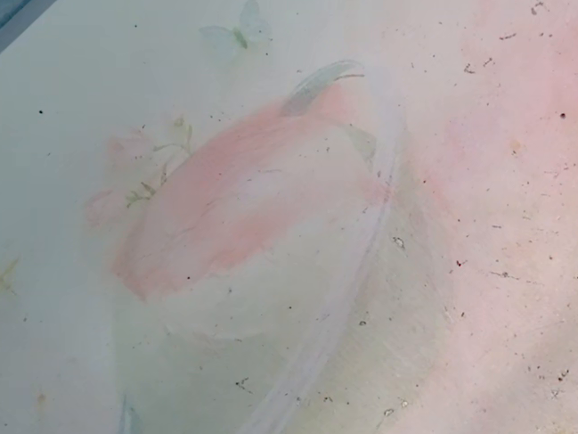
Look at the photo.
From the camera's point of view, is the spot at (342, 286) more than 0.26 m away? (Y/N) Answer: Y
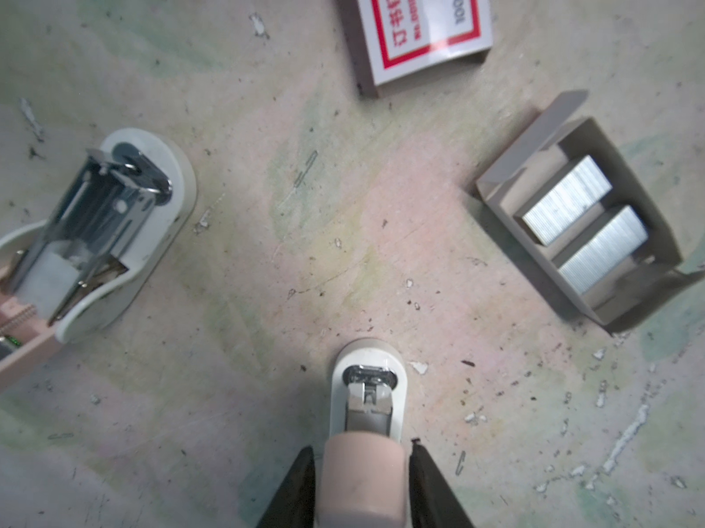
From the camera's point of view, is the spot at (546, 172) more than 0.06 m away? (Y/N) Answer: Y
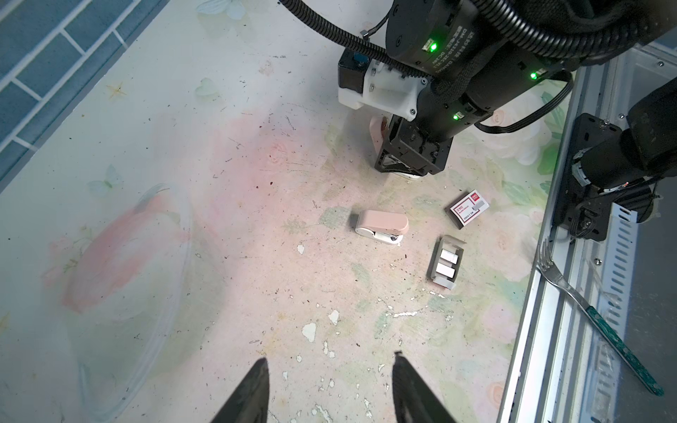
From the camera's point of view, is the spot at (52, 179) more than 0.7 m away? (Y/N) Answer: N
